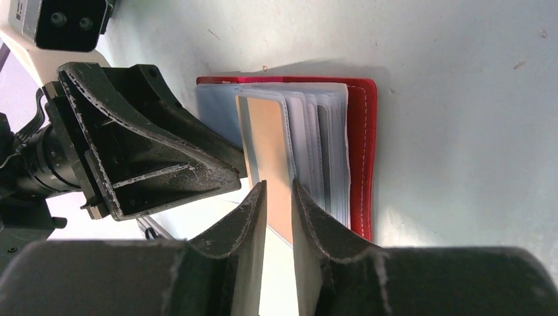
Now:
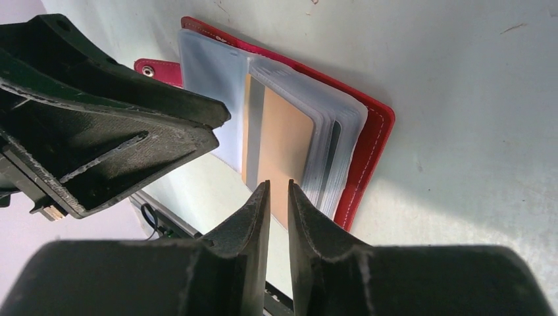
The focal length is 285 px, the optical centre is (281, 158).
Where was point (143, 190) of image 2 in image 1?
[149, 215]
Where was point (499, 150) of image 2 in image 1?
[381, 184]
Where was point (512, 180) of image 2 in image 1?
[392, 207]
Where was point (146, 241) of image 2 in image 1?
on the gripper
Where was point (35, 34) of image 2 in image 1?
moved
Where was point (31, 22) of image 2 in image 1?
moved
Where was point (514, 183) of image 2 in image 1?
[393, 209]
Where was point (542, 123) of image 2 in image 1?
[399, 164]
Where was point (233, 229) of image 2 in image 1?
on the gripper
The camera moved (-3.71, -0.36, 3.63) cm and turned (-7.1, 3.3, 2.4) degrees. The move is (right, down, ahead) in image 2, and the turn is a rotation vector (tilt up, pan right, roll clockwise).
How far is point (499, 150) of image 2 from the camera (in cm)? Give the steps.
In image 1: (381, 184)
Lens distortion: small
Corrected for the turn = (381, 184) rotated by (7.1, -3.3, -2.4) degrees = (363, 145)
Parallax in x = 363 − 499 = -136 px
Pixels from centre = 363 − 281 = 82 px
Depth = (focal length × move right − pixels from centre × move ahead) / parallax = (285 × (-3.71) − 82 × 3.63) / (-136) = (-1057.35 − 297.66) / (-136) = -1355.01 / (-136) = 10.0 cm
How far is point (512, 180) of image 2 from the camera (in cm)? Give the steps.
In image 1: (392, 207)
Lens distortion: small
Corrected for the turn = (392, 207) rotated by (7.1, -3.3, -2.4) degrees = (373, 166)
Parallax in x = 373 − 512 = -139 px
Pixels from centre = 373 − 281 = 92 px
Depth = (focal length × move right − pixels from centre × move ahead) / parallax = (285 × (-3.71) − 92 × 3.63) / (-139) = (-1057.35 − 333.96) / (-139) = -1391.31 / (-139) = 10.0 cm
